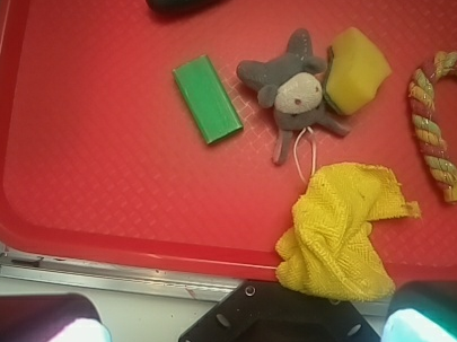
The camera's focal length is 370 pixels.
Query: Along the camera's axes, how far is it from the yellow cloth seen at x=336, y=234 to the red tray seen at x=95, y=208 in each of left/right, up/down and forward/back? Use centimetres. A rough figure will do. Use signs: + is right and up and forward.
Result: -17, +1, +6
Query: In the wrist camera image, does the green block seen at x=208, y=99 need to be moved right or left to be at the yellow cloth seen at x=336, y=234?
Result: right
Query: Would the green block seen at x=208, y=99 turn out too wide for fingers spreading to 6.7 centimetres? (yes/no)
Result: No.
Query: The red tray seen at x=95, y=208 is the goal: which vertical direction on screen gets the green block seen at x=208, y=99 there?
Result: down
